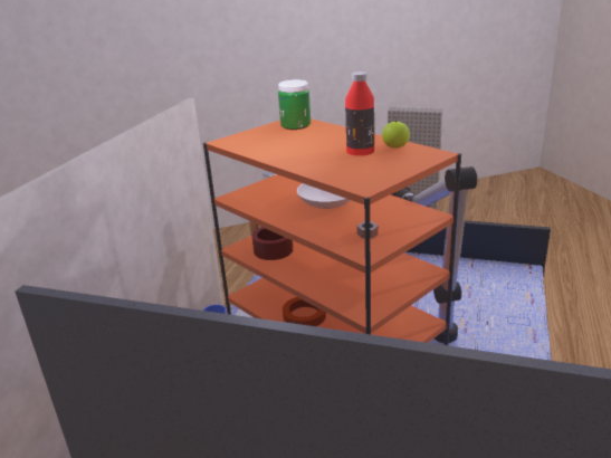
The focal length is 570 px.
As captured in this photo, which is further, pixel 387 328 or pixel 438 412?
pixel 387 328

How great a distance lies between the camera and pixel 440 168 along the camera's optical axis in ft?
3.773

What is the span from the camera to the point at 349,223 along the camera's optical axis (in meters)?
1.242

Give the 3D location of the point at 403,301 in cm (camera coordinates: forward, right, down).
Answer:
(121.9, 21.1, 15.5)

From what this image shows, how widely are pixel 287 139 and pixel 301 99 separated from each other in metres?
0.106

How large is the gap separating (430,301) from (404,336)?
429 mm

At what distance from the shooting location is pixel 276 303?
1494 mm

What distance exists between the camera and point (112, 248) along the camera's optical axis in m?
1.654

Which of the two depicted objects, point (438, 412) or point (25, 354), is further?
point (25, 354)

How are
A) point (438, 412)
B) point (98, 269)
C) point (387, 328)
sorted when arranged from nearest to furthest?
point (438, 412), point (387, 328), point (98, 269)

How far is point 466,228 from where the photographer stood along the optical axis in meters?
1.906

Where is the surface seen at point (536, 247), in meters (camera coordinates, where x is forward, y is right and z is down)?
(1.860, 0.761, 0.060)

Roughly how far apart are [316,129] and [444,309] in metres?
0.591

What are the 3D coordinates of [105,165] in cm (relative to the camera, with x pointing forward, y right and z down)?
(159.2, -55.6, -17.6)

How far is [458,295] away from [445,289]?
0.131 ft

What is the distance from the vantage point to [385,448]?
861 millimetres

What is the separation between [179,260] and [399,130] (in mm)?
1096

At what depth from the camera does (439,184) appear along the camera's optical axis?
1.414 m

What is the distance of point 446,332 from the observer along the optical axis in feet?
4.549

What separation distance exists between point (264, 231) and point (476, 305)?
70.2 centimetres

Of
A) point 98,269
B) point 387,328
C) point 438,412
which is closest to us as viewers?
point 438,412

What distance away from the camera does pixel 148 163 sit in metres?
1.788
